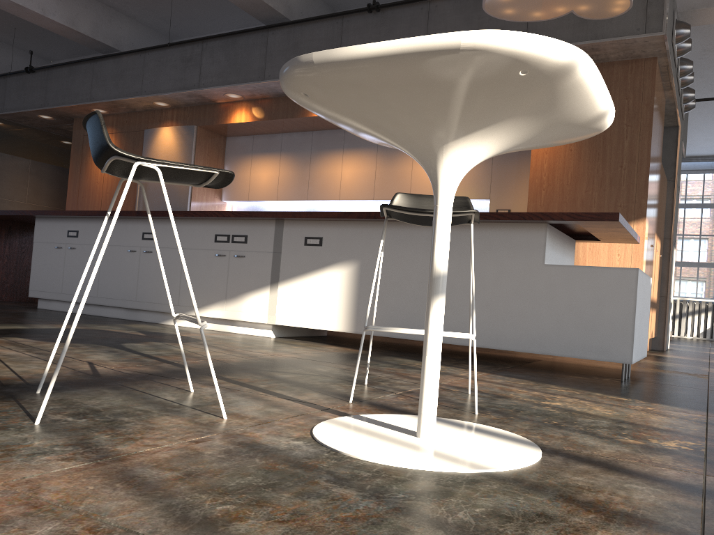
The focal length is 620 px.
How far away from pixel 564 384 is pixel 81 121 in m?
8.67

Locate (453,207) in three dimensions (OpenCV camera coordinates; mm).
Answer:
(292, -304, 2571)

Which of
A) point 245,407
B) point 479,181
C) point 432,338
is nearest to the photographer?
point 432,338

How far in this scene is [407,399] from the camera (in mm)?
2350

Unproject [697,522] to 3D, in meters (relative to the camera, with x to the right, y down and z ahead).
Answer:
(0.60, 0.46, 1.17)

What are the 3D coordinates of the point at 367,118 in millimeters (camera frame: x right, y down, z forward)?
(-41, -426, 1620)

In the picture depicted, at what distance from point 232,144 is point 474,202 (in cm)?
360

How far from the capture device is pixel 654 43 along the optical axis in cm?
526

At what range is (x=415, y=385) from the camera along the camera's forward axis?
275 centimetres

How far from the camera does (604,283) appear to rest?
142 inches

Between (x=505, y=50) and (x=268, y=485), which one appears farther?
(x=505, y=50)

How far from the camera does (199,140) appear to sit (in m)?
8.16

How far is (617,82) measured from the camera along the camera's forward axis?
5667mm

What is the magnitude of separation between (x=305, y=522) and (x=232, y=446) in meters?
0.50

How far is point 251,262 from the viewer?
16.0 ft

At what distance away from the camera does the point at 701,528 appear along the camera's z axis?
1.15 metres

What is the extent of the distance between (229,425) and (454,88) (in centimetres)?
105

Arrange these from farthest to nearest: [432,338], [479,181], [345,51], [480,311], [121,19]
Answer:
[121,19]
[479,181]
[480,311]
[432,338]
[345,51]

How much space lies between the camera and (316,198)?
7.84 meters

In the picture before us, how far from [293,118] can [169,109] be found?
2120mm

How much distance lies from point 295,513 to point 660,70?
5.99m

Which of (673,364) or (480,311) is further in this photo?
(673,364)

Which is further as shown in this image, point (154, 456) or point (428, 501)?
point (154, 456)
